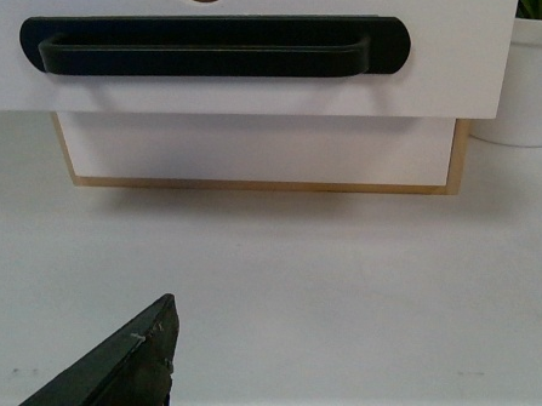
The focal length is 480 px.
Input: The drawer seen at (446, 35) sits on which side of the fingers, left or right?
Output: My answer: right.
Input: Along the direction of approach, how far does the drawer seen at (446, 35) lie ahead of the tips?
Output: About 18.2 cm, forward only.
